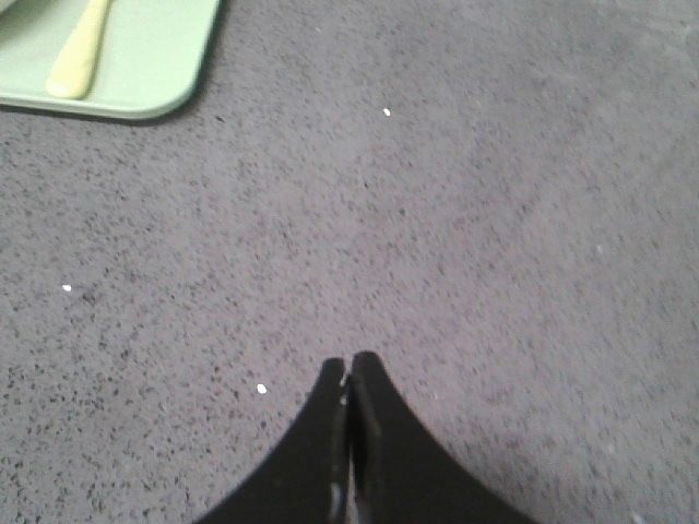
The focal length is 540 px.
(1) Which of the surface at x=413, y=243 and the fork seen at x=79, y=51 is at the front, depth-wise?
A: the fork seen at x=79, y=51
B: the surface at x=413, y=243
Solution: B
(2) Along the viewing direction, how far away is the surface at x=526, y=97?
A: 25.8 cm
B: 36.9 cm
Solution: B
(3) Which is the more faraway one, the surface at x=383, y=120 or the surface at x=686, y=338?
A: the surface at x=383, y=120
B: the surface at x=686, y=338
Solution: A
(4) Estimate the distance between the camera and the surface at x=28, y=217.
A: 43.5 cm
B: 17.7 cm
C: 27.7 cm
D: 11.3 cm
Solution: C
